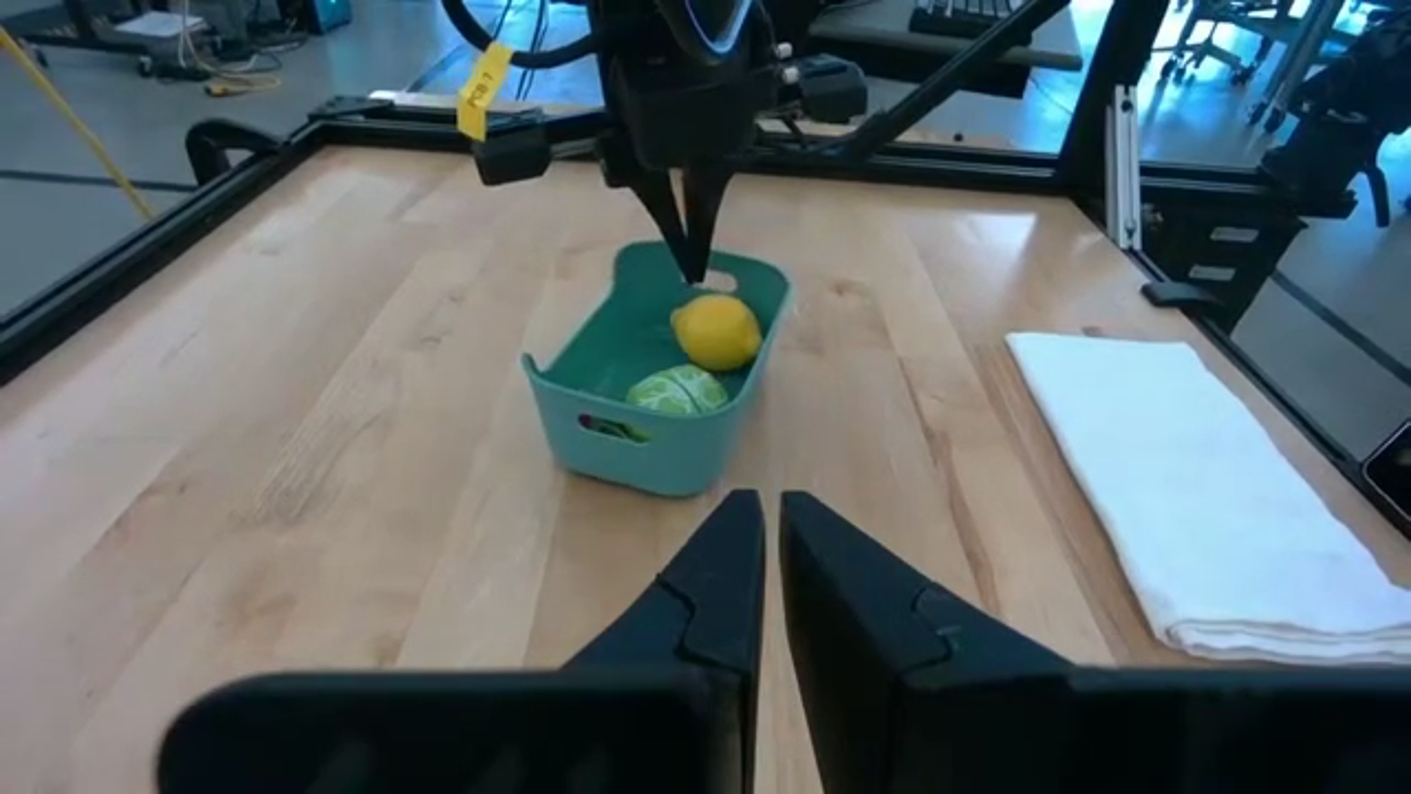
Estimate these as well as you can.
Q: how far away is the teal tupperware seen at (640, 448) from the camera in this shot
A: 31.1 cm
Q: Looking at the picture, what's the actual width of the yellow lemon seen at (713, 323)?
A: 4.2 cm
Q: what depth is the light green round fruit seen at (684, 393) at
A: 32.9 cm
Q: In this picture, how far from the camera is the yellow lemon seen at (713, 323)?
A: 38.8 cm
